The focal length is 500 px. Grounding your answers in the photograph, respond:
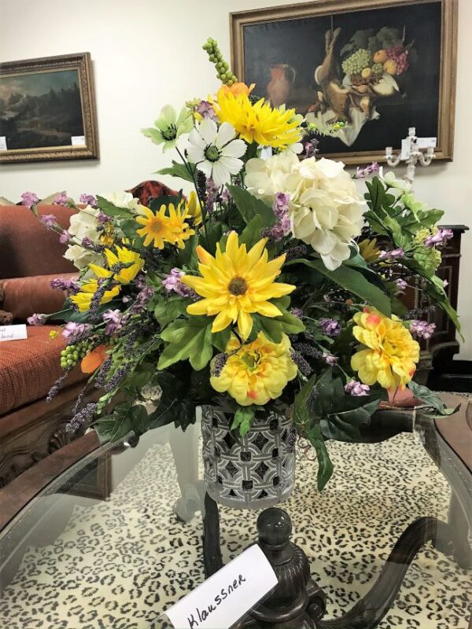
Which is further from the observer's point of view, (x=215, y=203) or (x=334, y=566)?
(x=334, y=566)

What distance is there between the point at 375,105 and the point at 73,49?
1.84 meters

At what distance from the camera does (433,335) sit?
246 cm

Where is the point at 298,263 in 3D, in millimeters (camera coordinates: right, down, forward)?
(75, -61, 604)

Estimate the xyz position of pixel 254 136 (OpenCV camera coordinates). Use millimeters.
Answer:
(22, -209, 588)

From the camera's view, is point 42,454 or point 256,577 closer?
point 256,577

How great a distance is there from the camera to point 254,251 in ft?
1.65

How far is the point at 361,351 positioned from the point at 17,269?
2051 mm

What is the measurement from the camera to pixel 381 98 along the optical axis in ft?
8.57

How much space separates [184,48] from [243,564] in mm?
2929

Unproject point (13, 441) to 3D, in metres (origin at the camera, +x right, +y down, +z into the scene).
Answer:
(-0.66, 0.38, 1.49)

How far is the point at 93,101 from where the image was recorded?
3.03 meters

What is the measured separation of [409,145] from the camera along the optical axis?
8.38ft

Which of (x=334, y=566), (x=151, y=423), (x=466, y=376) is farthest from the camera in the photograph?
(x=466, y=376)

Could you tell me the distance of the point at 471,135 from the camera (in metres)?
2.57

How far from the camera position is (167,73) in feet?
9.57

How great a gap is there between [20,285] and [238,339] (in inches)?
67.9

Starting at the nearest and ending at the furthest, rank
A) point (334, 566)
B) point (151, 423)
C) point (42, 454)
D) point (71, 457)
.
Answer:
point (151, 423), point (334, 566), point (71, 457), point (42, 454)

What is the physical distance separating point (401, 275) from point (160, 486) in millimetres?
629

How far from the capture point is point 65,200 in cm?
68

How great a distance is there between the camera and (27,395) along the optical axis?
1.55 m

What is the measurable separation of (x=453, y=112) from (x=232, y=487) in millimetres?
2499

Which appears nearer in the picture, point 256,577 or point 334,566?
point 256,577
